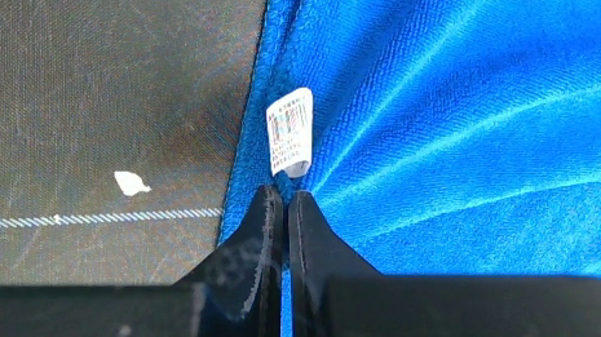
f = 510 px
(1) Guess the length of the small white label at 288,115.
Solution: Approx. 2.3 cm.
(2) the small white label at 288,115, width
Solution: Approx. 1.2 cm.
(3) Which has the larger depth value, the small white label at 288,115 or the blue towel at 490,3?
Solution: The blue towel.
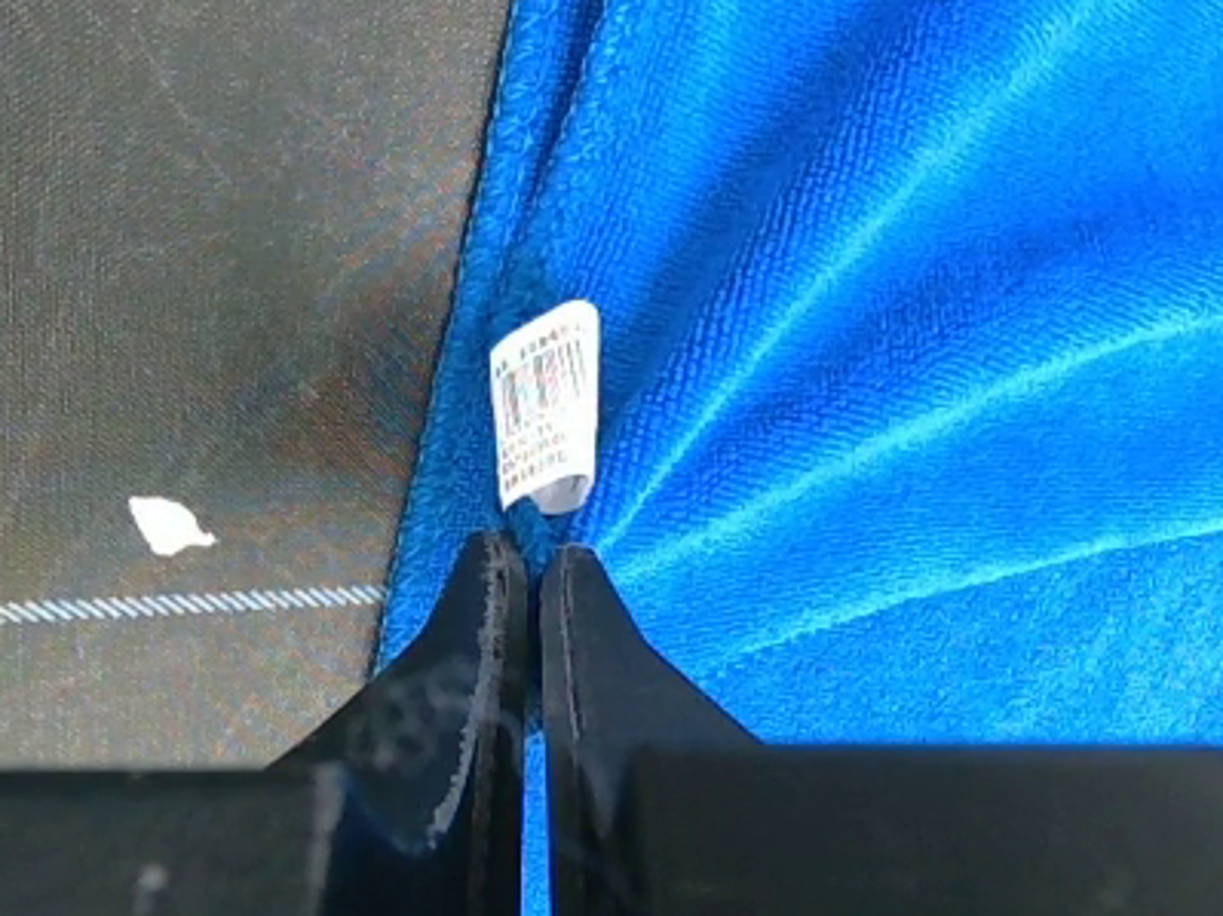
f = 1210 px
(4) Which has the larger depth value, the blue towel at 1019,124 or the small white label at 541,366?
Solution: The blue towel.
